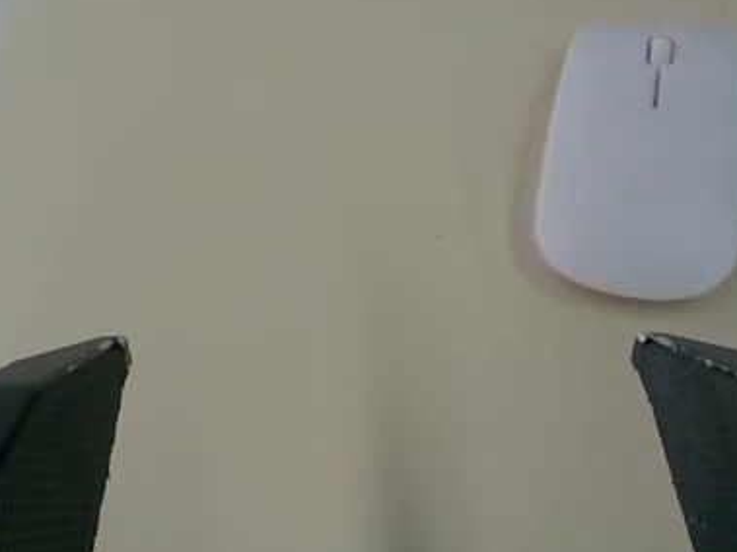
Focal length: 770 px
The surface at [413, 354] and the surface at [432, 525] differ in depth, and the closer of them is the surface at [432, 525].
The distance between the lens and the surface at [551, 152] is 25 centimetres.
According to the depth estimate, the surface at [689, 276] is 21 centimetres from the camera.
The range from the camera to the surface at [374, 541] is 18 centimetres.
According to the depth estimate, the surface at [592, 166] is 24 centimetres from the camera.
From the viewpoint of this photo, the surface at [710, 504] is 9 centimetres away.
